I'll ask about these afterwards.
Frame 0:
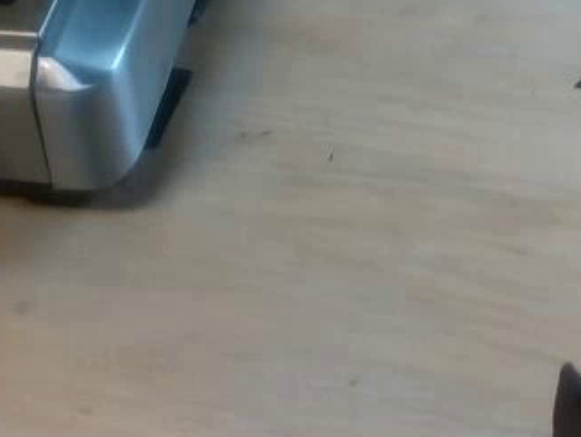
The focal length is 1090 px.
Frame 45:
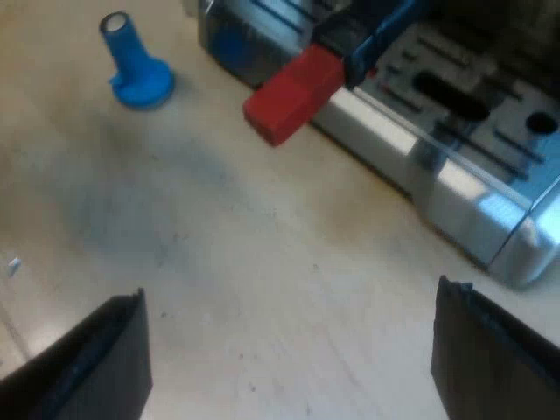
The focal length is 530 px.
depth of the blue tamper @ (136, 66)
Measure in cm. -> 42.2 cm
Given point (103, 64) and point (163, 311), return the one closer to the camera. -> point (163, 311)
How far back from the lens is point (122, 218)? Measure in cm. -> 40.0 cm
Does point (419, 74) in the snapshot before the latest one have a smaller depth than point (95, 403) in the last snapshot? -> no
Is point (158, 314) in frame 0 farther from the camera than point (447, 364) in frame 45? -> yes
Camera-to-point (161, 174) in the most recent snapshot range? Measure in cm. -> 41.5 cm
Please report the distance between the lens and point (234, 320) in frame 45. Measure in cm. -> 35.2 cm
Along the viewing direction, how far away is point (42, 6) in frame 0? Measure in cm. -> 32.4 cm
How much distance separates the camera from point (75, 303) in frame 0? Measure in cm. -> 34.0 cm
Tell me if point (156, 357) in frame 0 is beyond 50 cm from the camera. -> no
